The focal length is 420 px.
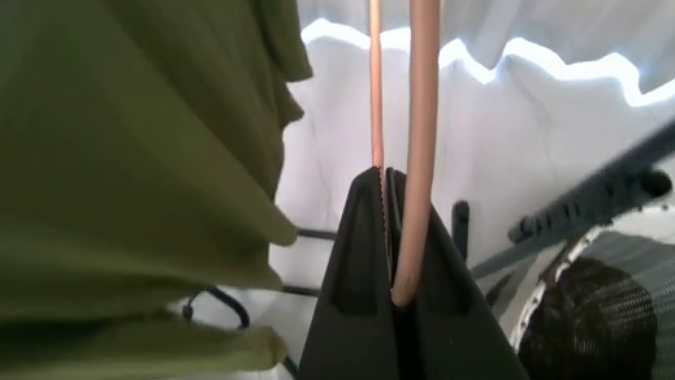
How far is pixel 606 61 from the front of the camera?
1139 millimetres

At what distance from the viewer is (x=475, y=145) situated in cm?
113.8

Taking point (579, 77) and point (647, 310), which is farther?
point (579, 77)

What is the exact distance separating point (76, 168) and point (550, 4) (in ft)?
3.613

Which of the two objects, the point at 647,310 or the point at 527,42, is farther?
the point at 527,42

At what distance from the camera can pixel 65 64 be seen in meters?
0.225

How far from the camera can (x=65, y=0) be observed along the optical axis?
0.716 ft

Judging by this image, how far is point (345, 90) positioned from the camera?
118.9cm

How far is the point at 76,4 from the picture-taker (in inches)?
8.82

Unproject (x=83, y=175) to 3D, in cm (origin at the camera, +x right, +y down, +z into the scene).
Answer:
(-14.9, -0.9, 24.8)

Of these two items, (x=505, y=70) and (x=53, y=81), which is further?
(x=505, y=70)

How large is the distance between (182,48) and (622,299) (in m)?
1.005

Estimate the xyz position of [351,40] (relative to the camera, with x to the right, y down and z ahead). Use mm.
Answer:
(43, -434, 1222)

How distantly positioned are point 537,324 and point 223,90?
2.971 feet

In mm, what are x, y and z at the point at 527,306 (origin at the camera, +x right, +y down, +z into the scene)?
(263, 161, 567)

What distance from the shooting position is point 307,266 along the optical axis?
1049 millimetres

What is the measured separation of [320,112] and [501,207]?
55.0 cm

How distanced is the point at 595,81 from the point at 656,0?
264 mm

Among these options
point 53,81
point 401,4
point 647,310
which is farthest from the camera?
point 401,4

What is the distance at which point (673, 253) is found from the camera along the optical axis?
2.425ft

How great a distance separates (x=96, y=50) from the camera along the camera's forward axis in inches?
9.48

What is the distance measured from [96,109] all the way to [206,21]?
0.129 metres

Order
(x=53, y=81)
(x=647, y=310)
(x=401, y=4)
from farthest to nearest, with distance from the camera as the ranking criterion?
(x=401, y=4)
(x=647, y=310)
(x=53, y=81)
